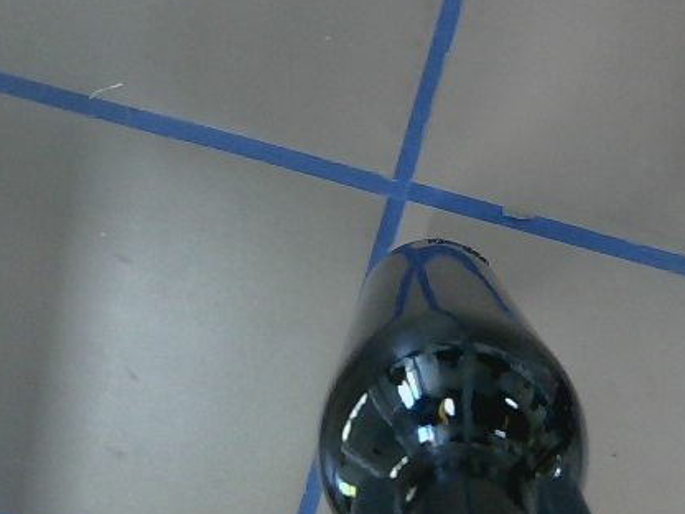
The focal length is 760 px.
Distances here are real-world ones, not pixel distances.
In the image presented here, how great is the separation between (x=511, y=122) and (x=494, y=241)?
0.061 meters

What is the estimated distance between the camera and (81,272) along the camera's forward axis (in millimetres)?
415

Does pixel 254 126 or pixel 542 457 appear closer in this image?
pixel 542 457

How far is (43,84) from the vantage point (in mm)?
399

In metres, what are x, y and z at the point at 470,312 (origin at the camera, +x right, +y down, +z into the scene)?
(0.035, 0.015, 0.206)

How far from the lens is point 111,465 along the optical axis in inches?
17.09

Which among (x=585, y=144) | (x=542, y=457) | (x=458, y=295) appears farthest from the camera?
(x=585, y=144)

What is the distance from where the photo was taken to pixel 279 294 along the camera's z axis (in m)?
0.406

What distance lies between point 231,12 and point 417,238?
0.480 feet

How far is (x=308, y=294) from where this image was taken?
0.405 m

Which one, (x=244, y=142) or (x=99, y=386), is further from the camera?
(x=99, y=386)

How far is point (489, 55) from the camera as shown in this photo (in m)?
0.372

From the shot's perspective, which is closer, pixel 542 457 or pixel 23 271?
pixel 542 457

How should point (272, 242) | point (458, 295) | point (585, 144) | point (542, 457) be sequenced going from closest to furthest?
point (542, 457) < point (458, 295) < point (585, 144) < point (272, 242)

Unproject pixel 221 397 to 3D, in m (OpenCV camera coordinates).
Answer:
(-0.065, 0.076, 0.420)

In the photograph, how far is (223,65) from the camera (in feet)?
1.271

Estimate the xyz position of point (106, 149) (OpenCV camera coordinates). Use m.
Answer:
(-0.120, -0.055, 0.402)

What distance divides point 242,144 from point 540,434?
0.254 metres

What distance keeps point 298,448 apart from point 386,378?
247 mm

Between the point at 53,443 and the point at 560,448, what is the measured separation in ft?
1.088

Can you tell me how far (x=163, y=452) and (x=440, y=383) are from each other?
28.5 centimetres

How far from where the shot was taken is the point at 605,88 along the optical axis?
14.54 inches

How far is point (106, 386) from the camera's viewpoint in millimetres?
426
